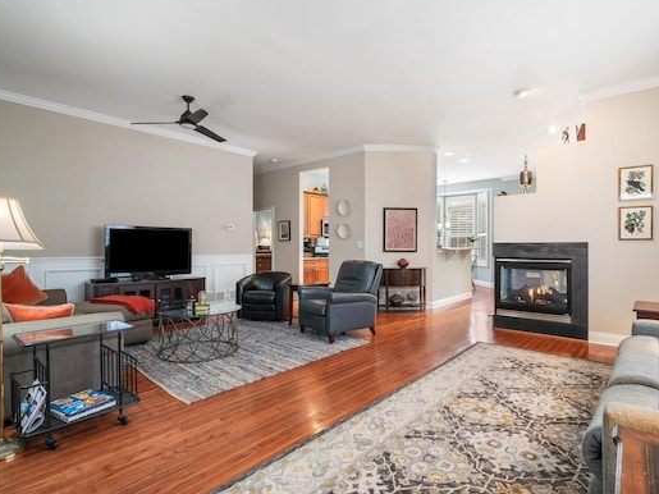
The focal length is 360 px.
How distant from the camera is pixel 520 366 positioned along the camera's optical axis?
10.5ft

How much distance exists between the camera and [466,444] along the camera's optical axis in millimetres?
1967

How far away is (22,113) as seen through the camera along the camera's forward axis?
4535mm

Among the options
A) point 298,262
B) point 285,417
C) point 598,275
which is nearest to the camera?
point 285,417

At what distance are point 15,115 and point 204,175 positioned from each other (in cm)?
232

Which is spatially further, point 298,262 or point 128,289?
point 298,262

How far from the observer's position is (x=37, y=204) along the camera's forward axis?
15.1ft

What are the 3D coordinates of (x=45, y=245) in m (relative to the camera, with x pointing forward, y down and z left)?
(4.68, -0.01, 3.52)

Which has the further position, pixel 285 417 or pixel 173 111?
pixel 173 111

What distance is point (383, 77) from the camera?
379 cm

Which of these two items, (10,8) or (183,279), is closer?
(10,8)

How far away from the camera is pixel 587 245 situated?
4031 mm

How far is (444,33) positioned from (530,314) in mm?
3552

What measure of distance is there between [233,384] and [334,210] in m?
4.43

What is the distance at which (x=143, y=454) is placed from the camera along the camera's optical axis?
6.58 ft

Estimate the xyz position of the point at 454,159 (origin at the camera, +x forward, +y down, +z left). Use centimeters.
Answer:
(736, -184, -266)

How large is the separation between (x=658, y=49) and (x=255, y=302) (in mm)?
5311

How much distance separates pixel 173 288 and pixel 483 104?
4.86 meters

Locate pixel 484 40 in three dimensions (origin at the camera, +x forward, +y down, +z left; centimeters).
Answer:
(302, -178, -134)

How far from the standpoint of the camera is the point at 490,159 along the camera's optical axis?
726 cm

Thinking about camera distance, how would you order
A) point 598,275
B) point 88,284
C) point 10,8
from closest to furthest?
point 10,8, point 598,275, point 88,284

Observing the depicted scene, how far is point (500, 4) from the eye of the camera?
257 centimetres

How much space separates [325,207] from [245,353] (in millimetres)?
5507
